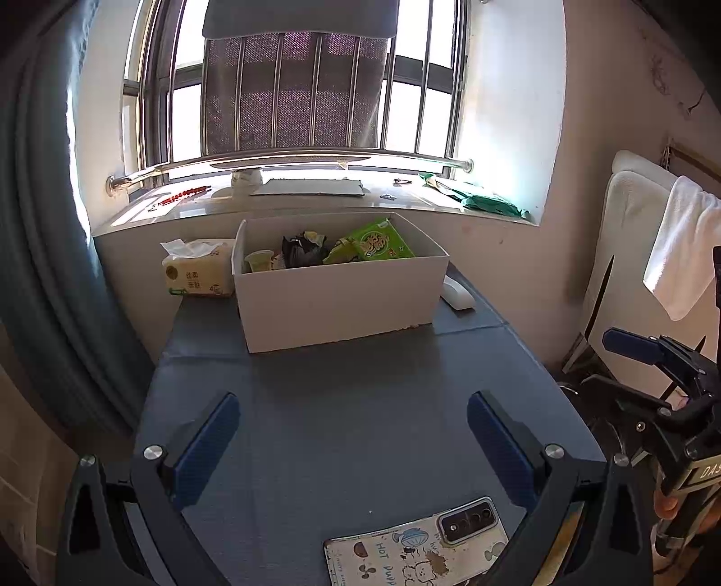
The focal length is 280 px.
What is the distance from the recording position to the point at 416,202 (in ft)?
2.051

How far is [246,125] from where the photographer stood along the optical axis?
72.1 cm

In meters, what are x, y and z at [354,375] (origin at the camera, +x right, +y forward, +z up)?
(0.000, 0.339, -0.079)

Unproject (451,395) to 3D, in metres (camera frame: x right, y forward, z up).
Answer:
(0.120, 0.320, -0.104)

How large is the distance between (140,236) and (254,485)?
54.6 centimetres

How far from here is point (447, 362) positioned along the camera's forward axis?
0.367 meters

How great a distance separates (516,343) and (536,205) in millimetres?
503

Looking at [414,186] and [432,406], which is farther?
[414,186]

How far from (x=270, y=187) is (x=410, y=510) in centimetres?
73.2

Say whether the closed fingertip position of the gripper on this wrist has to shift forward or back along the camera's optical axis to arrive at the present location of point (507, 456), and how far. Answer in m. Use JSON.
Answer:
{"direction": "back", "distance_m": 0.058}

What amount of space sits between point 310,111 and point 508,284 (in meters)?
0.846

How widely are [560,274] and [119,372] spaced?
1360 mm

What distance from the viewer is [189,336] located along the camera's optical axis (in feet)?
1.189

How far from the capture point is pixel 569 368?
1.145 metres

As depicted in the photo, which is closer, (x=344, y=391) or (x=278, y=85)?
(x=344, y=391)

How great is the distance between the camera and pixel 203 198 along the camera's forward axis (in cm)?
58.7

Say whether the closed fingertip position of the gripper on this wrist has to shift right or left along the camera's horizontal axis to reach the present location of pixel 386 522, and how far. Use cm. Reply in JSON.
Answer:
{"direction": "right", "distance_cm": 2.9}

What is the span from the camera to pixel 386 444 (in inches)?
10.42

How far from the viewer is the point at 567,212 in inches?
24.85

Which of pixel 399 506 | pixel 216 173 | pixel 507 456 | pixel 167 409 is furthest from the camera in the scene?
pixel 216 173

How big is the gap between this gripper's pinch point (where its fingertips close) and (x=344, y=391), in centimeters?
19.7

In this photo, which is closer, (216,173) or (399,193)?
(399,193)

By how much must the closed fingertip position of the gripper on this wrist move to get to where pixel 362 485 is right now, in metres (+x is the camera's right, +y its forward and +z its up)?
(0.007, 0.095, -0.129)

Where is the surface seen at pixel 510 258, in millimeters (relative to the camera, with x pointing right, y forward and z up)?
(445, 693, 152)

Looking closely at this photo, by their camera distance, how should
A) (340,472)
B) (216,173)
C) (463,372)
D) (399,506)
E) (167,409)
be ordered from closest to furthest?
(399,506) → (340,472) → (167,409) → (463,372) → (216,173)

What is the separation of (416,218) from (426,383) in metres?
0.383

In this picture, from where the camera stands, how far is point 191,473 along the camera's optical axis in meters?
0.064
